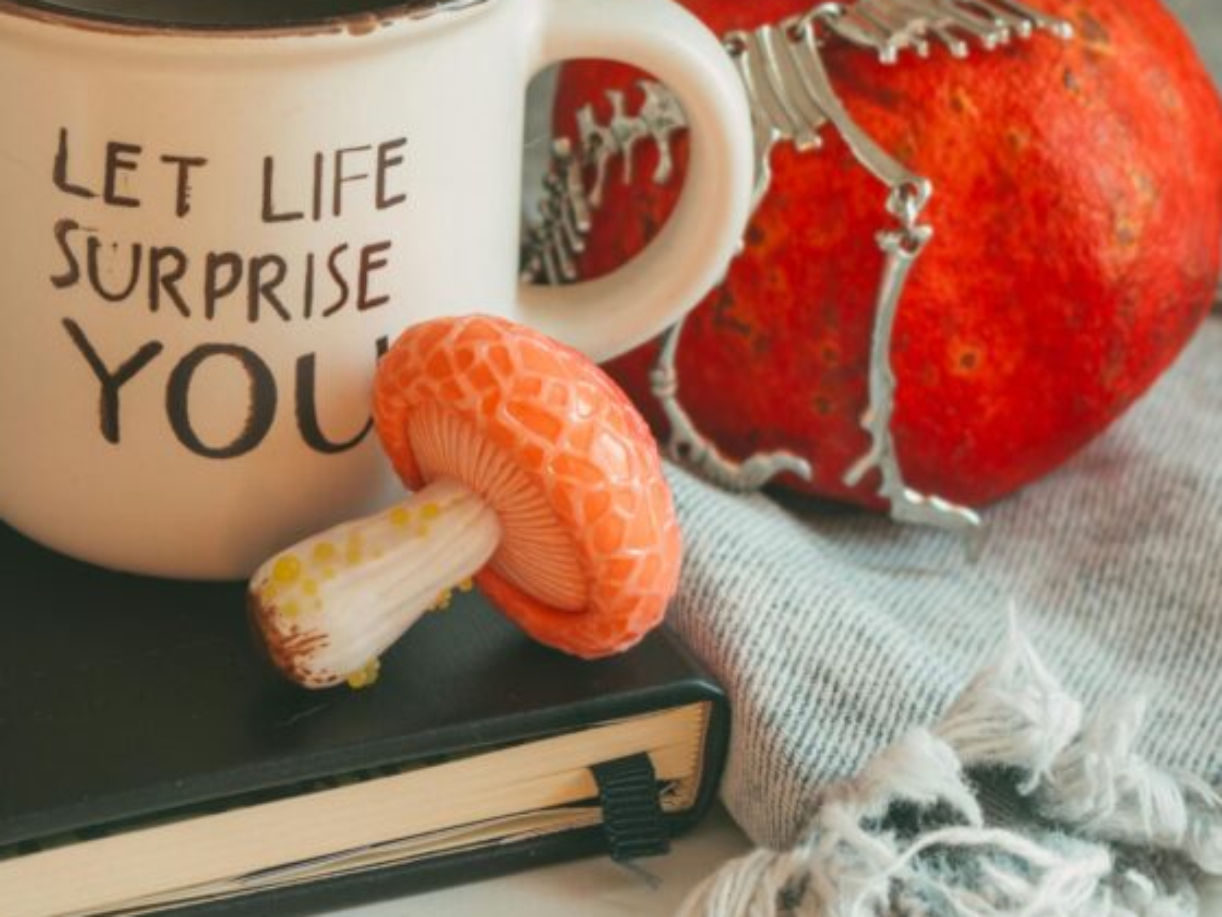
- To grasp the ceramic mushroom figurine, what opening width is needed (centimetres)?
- The true width of the ceramic mushroom figurine is 4.4 cm.
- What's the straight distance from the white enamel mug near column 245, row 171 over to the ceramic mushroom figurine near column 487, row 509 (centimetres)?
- A string stretched from the white enamel mug near column 245, row 171 to the ceramic mushroom figurine near column 487, row 509 would measure 5.1 cm.
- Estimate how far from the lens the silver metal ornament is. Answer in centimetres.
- In this image, the depth of the silver metal ornament is roughly 48.9 cm.
